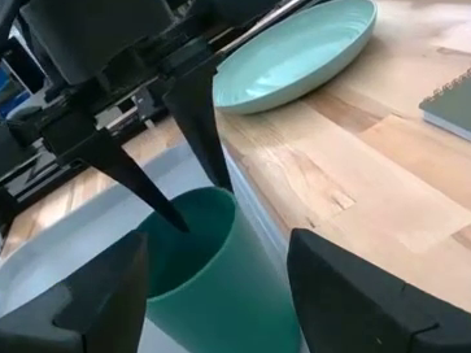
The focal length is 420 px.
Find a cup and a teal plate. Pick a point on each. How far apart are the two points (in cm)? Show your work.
Cup: at (219, 304), depth: about 20.8 cm
Teal plate: at (300, 52), depth: about 62.2 cm
Difference across the image: about 29.7 cm
Depth difference = 62.2 - 20.8 = 41.4 cm
Straight-line distance = sqrt(difference across the image^2 + depth difference^2) = sqrt(29.7^2 + 41.4^2) = 51.0 cm
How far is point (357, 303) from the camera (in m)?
0.070
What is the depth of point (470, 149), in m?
0.301
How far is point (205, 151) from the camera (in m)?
0.237
